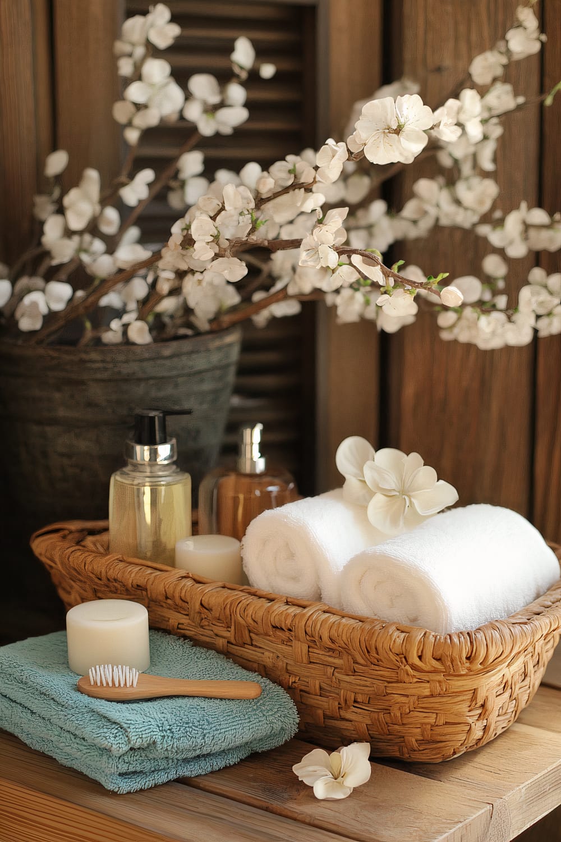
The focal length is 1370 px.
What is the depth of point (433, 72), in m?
1.46
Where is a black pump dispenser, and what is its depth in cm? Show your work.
Pixel: (154, 425)
Endpoints: (134, 438), (191, 409)
Size in the image = sqrt((191 - 134)^2 + (438 - 409)^2) = 64 px
True size: about 5.7 cm
Distance from the camera = focal length * true size / size in the image = 1370 * 5.7 / 64 = 122.0 cm
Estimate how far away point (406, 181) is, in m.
1.48
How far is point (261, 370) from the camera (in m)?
1.57
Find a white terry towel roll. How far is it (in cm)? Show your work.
Pixel: (305, 545)
Endpoints: (247, 571), (367, 518)
Size in the image = sqrt((367 - 247)^2 + (571 - 518)^2) = 131 px
True size: about 11.2 cm
Distance from the camera = focal length * true size / size in the image = 1370 * 11.2 / 131 = 117.1 cm
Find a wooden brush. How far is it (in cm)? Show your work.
Pixel: (156, 685)
Endpoints: (79, 682), (261, 690)
Size in the image = sqrt((261 - 79)^2 + (690 - 682)^2) = 182 px
True size: about 14.5 cm
Distance from the camera = focal length * true size / size in the image = 1370 * 14.5 / 182 = 109.1 cm
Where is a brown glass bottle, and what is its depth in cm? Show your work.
Pixel: (242, 490)
Endpoints: (205, 534), (262, 426)
Size in the image = sqrt((262 - 205)^2 + (534 - 426)^2) = 122 px
True size: about 11.3 cm
Distance from the camera = focal length * true size / size in the image = 1370 * 11.3 / 122 = 126.9 cm
